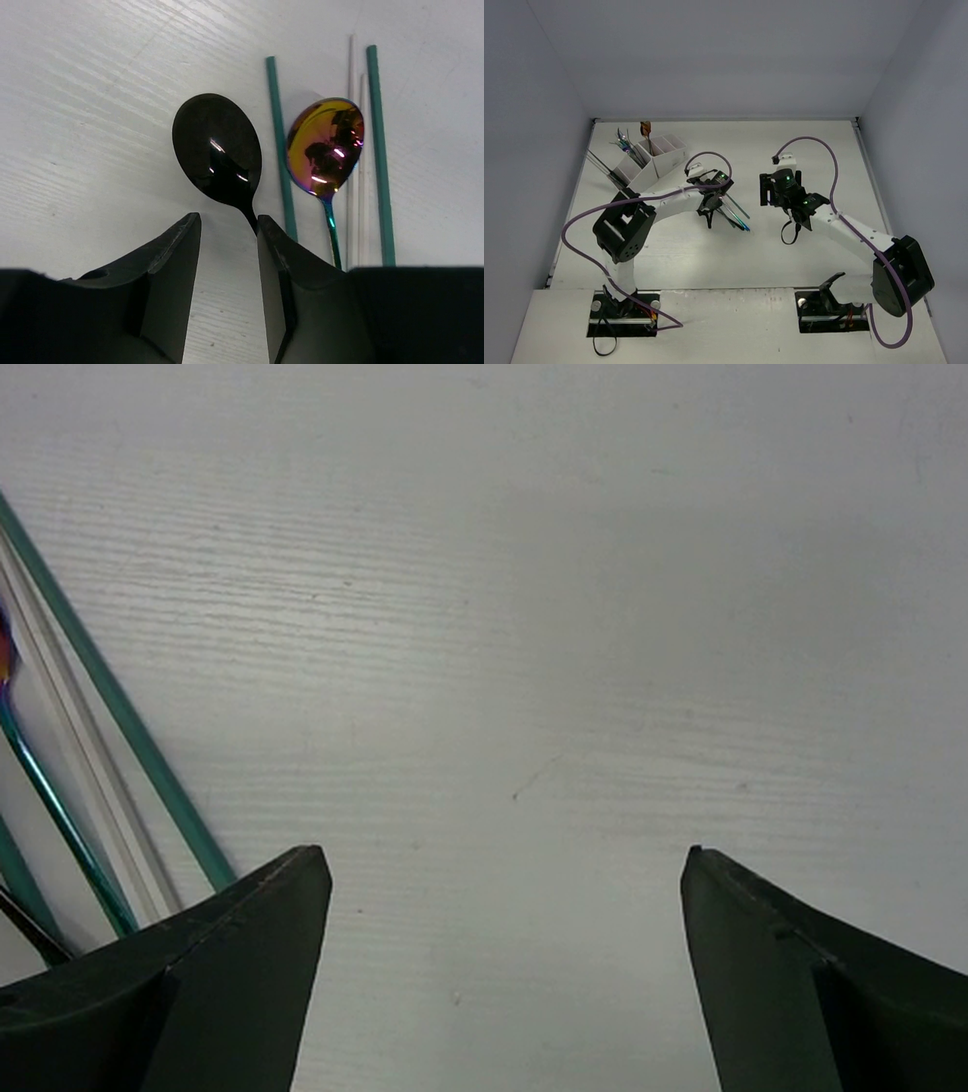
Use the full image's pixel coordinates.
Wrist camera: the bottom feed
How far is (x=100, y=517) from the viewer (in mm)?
264

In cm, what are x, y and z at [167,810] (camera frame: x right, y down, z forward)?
(-10.4, 2.7, 25.2)

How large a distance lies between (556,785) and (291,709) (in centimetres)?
9.1

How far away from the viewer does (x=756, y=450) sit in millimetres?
259

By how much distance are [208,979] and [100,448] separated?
23.6 centimetres

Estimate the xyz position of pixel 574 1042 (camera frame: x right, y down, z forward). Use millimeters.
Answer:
(29, 101, 242)

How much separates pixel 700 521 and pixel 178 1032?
0.23m

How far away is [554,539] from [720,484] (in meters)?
0.06

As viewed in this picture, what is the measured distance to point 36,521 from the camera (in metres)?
0.27

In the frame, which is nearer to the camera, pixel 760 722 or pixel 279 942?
pixel 279 942

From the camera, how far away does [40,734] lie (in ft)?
0.84

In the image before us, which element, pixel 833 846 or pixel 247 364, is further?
pixel 247 364

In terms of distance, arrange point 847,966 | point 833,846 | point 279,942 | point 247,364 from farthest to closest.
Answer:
point 247,364 > point 833,846 > point 279,942 > point 847,966

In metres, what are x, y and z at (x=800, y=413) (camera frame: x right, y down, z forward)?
(0.107, -0.106, 0.259)

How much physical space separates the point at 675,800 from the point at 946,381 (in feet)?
0.56

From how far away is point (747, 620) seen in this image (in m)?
0.25

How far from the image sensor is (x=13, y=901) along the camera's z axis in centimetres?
25.0

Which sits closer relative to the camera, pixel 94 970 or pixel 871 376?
pixel 94 970

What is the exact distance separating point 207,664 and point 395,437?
10.0 centimetres

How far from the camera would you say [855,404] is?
0.849 feet

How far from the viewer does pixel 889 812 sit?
0.24 metres

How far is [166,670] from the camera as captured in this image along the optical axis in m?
0.26

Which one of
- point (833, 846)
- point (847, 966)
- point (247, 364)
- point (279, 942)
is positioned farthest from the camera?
point (247, 364)
